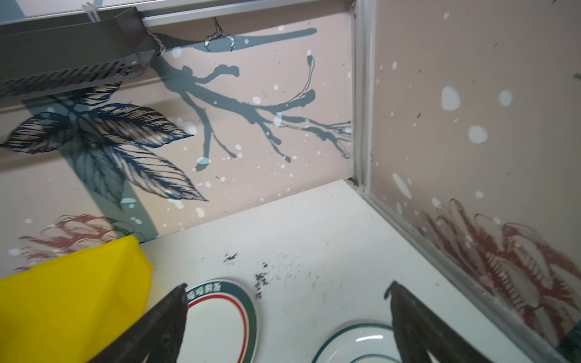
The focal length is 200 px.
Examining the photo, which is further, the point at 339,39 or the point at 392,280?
the point at 339,39

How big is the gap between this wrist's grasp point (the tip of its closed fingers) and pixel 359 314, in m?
0.263

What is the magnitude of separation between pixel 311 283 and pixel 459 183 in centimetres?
28.2

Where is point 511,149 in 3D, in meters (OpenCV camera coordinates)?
(0.266, -0.032, 0.244)

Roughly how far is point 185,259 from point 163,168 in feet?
0.659

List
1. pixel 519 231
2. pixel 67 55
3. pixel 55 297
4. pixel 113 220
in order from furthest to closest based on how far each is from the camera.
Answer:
1. pixel 113 220
2. pixel 55 297
3. pixel 519 231
4. pixel 67 55

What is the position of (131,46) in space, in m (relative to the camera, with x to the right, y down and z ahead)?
(-0.198, -0.155, 0.255)

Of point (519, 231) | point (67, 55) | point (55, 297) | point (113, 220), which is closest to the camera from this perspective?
point (67, 55)

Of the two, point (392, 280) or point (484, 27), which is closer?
point (484, 27)

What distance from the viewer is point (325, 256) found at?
0.385 meters

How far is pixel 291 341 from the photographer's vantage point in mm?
283

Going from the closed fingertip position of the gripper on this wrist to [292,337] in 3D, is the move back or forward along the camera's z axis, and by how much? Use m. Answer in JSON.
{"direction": "forward", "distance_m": 0.192}

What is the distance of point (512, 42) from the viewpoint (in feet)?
0.712

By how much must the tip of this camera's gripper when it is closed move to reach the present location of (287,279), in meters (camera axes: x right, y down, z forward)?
(-0.004, 0.117, 0.265)

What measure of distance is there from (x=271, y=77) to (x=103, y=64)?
0.937ft

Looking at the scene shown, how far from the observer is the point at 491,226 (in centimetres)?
29.2

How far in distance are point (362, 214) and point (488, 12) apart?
347mm

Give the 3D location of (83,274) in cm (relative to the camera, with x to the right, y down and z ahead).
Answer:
(-36.7, 16.0, 36.2)

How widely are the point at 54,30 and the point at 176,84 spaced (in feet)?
0.651

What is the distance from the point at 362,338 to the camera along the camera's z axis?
0.271m

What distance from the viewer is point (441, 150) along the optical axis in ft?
1.106

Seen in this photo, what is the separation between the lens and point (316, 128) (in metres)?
0.528

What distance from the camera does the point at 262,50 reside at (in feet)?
1.393

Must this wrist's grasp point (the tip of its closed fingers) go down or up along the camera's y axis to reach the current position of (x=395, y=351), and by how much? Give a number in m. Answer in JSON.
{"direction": "down", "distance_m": 0.152}

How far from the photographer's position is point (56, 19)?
0.994ft

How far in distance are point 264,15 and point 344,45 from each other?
183mm

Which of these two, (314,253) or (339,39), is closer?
(314,253)
